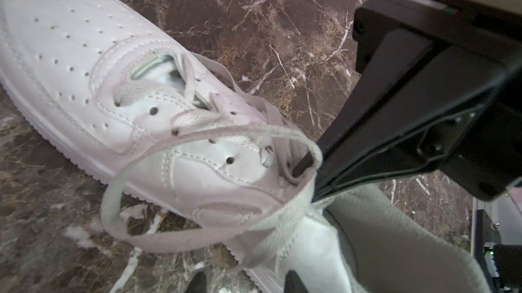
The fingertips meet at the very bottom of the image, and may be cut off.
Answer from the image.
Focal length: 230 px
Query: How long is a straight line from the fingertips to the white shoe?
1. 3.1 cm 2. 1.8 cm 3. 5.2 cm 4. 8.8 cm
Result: 4
